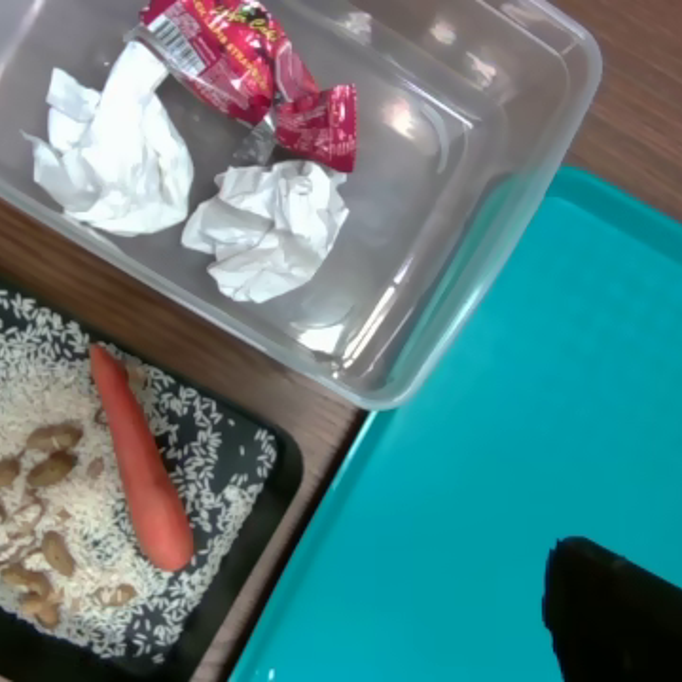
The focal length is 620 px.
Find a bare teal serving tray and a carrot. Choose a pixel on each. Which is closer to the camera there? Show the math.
Bare teal serving tray: at (629, 417), depth: about 36.8 cm
Carrot: at (160, 514), depth: about 32.8 cm
Compare the depths: 32.8 < 36.8
Closer: carrot
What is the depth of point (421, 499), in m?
0.364
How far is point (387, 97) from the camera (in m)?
0.351
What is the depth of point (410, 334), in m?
0.347
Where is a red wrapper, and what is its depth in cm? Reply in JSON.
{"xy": [218, 38], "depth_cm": 31.7}
